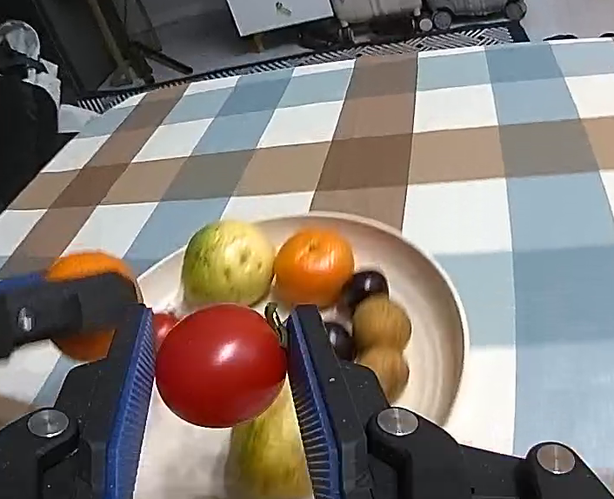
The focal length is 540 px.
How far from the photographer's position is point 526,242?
0.979 feet

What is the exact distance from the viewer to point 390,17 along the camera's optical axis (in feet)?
5.728

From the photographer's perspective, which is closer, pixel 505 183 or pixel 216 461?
pixel 216 461

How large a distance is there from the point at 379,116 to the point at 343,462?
15.65 inches

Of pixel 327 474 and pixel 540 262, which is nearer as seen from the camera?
pixel 327 474

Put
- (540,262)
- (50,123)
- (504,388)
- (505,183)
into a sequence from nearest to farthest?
(504,388)
(540,262)
(505,183)
(50,123)

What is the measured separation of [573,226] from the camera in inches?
11.62

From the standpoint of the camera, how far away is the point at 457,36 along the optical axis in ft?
5.475

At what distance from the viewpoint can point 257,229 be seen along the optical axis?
332mm

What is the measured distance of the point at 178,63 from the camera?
2.106 metres

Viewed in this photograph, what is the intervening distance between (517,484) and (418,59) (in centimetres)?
48.7

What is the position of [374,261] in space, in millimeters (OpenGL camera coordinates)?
(38, -7, -301)

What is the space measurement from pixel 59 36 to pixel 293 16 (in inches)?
38.35

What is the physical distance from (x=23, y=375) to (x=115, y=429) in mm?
291

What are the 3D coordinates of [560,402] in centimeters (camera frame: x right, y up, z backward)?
(12.0, -7.2, -22.3)

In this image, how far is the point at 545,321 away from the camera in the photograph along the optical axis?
25.7cm

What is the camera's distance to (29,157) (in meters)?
0.770

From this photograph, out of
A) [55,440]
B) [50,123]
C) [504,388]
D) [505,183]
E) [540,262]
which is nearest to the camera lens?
[55,440]

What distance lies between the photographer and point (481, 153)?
369 mm

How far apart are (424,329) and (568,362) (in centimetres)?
7.7

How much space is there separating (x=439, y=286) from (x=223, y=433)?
0.424ft

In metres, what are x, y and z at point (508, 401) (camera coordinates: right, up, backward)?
(0.096, -0.072, -0.232)

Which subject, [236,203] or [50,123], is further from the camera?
[50,123]
